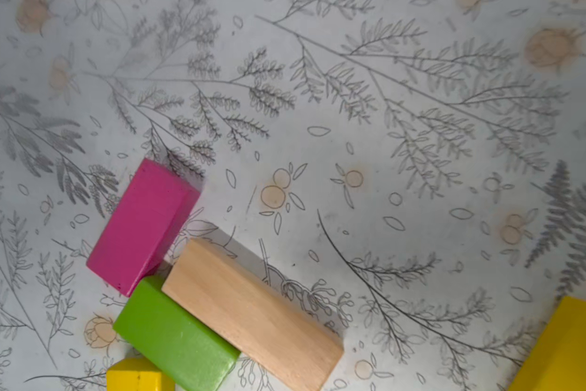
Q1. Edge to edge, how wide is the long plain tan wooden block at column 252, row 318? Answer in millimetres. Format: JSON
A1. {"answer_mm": 32}

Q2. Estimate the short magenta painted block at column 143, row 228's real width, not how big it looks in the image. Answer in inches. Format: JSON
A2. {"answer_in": 1.2}

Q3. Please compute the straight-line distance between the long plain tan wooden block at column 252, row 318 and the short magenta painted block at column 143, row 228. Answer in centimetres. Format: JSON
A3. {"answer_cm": 6.9}

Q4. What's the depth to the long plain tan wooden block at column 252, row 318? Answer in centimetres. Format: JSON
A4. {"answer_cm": 15.3}

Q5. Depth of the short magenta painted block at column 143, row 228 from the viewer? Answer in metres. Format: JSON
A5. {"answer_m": 0.158}

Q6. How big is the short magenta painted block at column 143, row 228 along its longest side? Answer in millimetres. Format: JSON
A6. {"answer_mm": 62}

